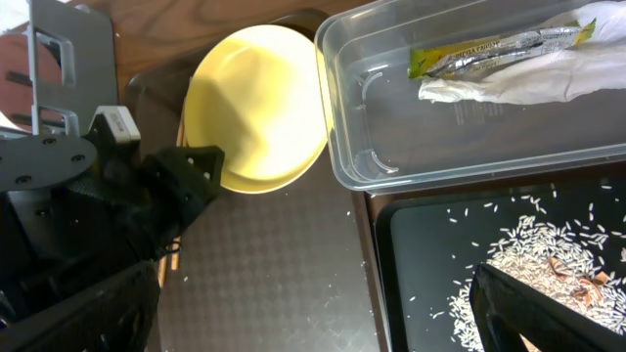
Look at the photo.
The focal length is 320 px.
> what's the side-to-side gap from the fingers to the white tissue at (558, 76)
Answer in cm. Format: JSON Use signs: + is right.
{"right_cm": 20.0}
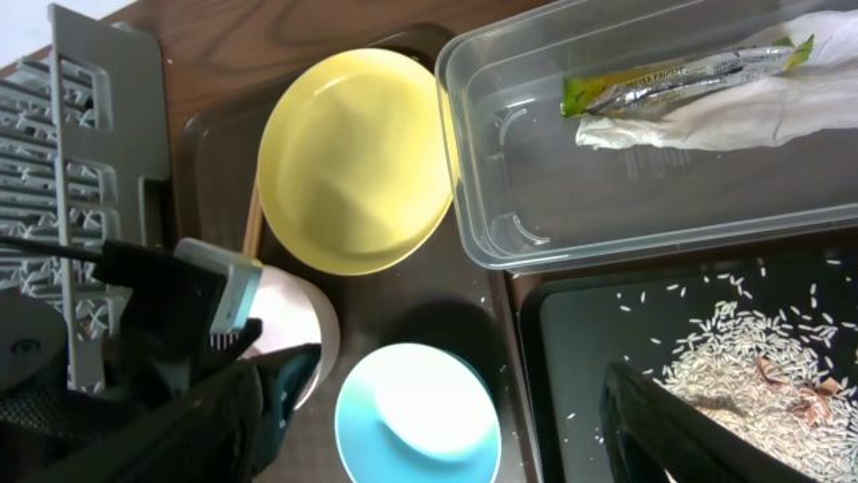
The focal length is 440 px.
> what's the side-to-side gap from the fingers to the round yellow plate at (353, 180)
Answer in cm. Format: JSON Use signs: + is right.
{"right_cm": -6.4}
